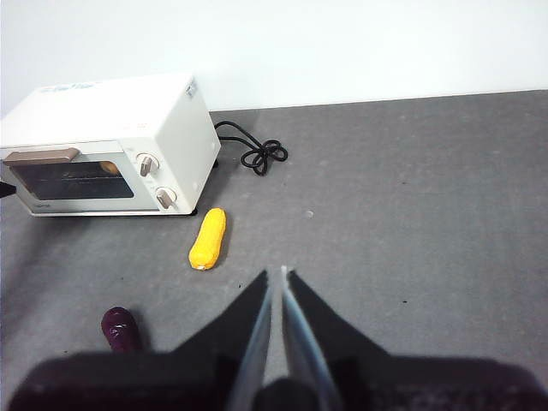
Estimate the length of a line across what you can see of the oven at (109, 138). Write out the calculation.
Real size ≈ 25.5 cm
Edge pixels: (109, 81), (110, 214)
Size in pixels = √((110 - 109)² + (214 - 81)²) = 133 px
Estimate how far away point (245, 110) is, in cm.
98.9
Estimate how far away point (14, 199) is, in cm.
88.3
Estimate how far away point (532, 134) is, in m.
0.728
